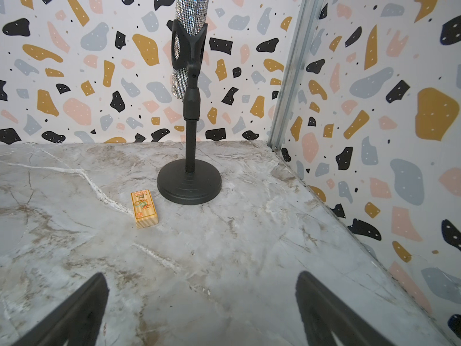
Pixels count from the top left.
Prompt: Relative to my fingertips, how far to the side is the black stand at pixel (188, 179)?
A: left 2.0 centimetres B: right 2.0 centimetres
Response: A

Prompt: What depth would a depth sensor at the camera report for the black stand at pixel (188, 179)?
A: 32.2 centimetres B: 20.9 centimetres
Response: A

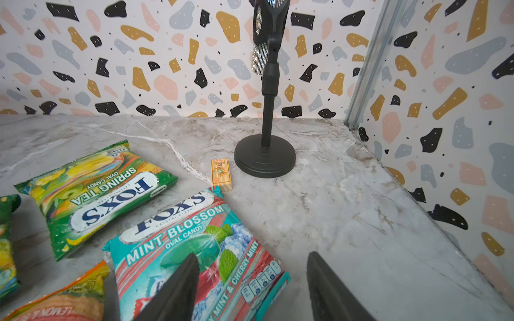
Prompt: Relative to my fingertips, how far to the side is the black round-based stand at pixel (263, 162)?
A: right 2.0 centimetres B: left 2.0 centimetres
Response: A

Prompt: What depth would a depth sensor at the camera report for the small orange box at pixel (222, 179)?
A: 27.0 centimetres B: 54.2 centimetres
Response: A

